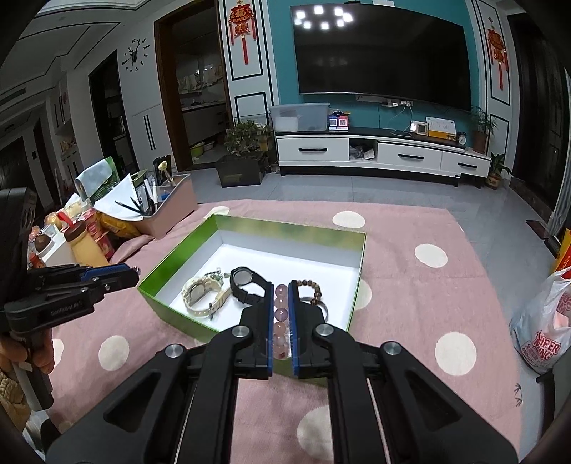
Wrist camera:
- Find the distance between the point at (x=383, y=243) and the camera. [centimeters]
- 39.0 centimeters
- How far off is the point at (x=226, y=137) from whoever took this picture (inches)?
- 72.9 inches
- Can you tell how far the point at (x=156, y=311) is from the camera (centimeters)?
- 27.4 centimeters
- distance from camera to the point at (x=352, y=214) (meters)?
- 0.479 meters
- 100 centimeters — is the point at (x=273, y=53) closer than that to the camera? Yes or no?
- no
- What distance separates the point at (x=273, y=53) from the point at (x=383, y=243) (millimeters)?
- 2012 millimeters
